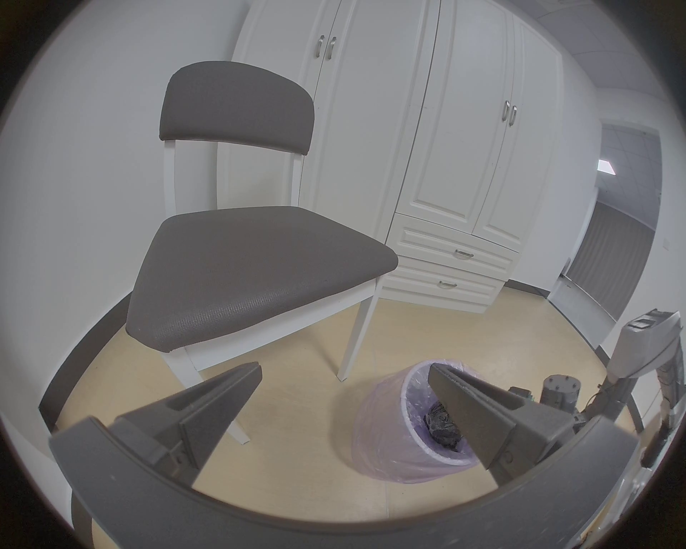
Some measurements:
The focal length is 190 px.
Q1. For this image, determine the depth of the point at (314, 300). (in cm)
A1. 20.4

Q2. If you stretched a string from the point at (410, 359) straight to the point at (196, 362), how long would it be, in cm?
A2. 69.3

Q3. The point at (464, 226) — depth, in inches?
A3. 29.1

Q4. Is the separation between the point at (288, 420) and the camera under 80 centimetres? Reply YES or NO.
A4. YES

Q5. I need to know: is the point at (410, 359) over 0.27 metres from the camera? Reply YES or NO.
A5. YES

